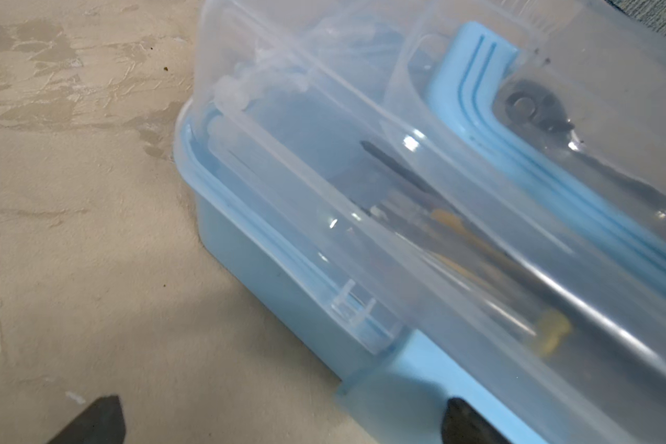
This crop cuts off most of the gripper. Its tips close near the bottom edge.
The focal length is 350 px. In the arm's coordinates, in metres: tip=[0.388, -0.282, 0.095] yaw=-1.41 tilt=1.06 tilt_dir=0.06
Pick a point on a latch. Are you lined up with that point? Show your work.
Latch: at (411, 387)
Where the gripper would land if it went straight down: (248, 439)
Gap right in the picture ≈ 0.041 m
Gap up in the picture ≈ 0.009 m
Picture right, in the arm's axes = (cos(yaw), sin(yaw)) = (cos(-1.41), sin(-1.41)) = (0.160, -0.987)
Picture up, in the arm's axes = (-sin(yaw), cos(yaw)) = (0.987, 0.160)
Move = gap right × picture right + gap up × picture up = 0.041 × (0.160, -0.987) + 0.009 × (0.987, 0.160) = (0.015, -0.039) m
Target = tip + move = (0.388, -0.282) + (0.015, -0.039) = (0.403, -0.321) m
Length of the move = √(0.015² + (-0.039)²) = 0.042 m
Lined up (within 0.02 m)? 0.042 ≥ 0.02, so no
